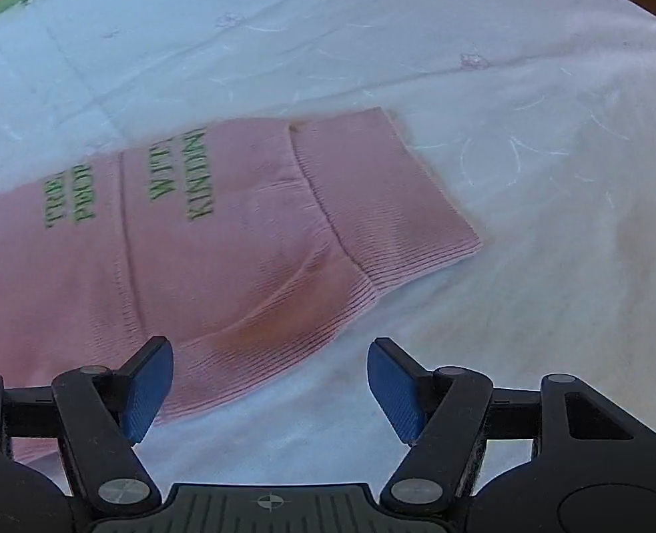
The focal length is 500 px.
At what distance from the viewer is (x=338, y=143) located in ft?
0.802

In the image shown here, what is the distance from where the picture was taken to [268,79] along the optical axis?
28.4 centimetres

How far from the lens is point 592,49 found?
0.932ft

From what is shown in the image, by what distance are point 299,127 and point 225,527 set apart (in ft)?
0.744

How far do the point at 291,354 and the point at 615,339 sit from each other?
132mm

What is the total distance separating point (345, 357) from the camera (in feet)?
0.600

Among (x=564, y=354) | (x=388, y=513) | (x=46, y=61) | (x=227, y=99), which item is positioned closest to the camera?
(x=388, y=513)

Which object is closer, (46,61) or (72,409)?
(72,409)

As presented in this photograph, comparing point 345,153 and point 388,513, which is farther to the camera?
point 345,153

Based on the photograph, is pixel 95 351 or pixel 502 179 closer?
pixel 95 351

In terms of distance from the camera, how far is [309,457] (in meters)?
0.162

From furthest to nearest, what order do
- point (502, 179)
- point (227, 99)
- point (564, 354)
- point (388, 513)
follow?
1. point (227, 99)
2. point (502, 179)
3. point (564, 354)
4. point (388, 513)

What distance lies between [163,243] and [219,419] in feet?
0.289

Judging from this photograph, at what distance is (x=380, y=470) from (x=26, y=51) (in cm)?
42.9

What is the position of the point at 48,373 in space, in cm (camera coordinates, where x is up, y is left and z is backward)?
(-4.7, 11.4, -18.0)

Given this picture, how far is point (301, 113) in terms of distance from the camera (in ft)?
0.864

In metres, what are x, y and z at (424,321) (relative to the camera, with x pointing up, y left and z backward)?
(-0.022, -0.037, -0.190)

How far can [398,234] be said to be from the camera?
0.212m

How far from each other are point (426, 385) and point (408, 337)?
0.286 feet

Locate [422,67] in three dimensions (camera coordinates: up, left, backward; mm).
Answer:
(119, -59, -283)

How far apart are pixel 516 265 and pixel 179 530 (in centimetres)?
18.1

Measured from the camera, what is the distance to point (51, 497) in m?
0.052

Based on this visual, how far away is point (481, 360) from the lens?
0.179 m
